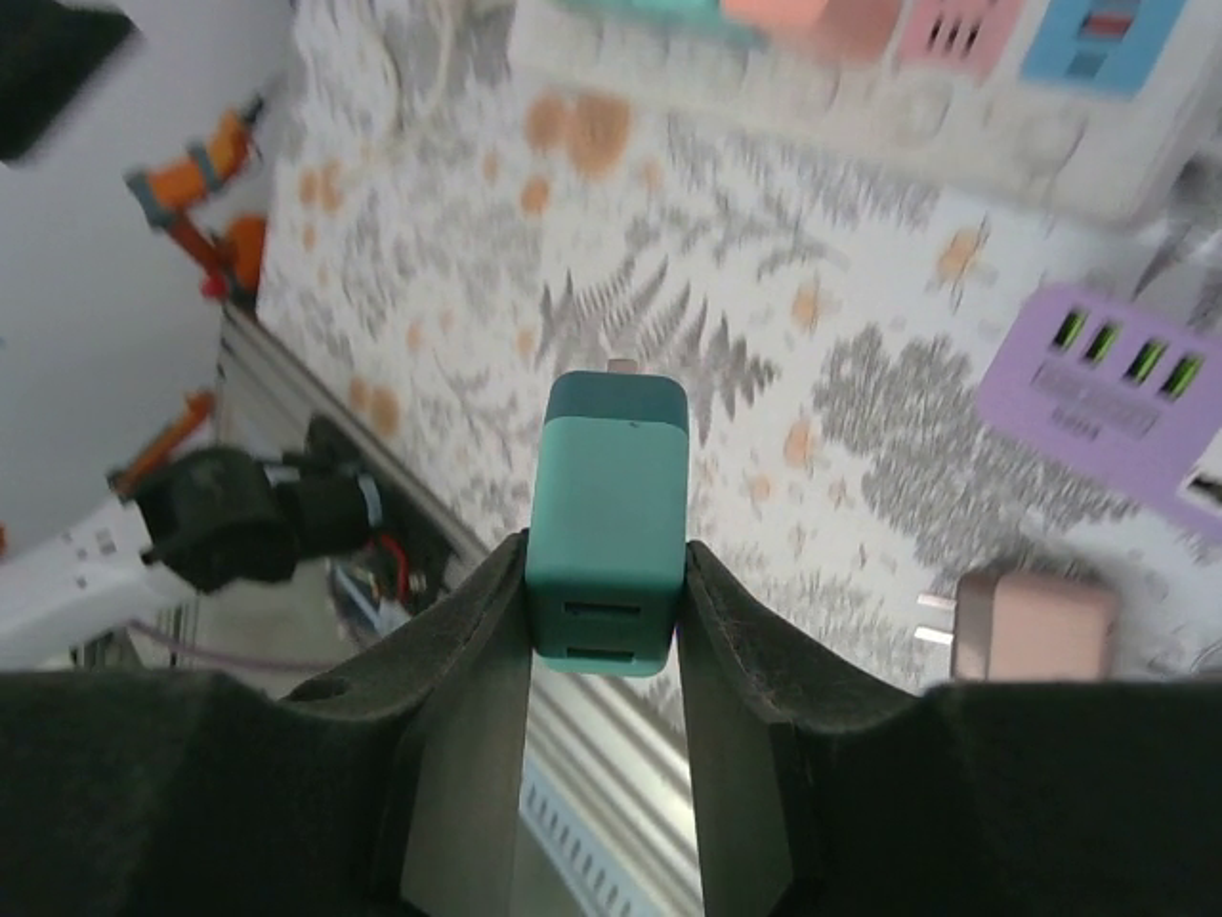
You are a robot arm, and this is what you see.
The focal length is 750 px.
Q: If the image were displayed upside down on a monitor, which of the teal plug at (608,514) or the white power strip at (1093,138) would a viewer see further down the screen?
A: The white power strip
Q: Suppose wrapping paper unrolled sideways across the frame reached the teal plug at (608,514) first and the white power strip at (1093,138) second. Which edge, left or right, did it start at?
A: Left
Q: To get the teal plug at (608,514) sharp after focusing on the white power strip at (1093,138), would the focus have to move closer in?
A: Yes
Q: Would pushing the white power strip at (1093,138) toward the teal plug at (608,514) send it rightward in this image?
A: No
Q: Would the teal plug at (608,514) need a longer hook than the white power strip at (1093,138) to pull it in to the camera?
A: No
